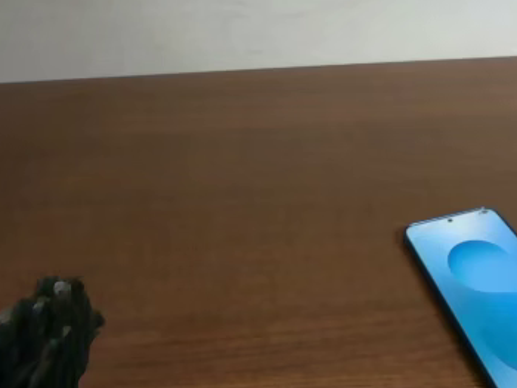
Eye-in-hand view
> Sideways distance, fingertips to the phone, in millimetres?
Right 108 mm.
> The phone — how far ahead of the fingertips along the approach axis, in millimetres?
172 mm.
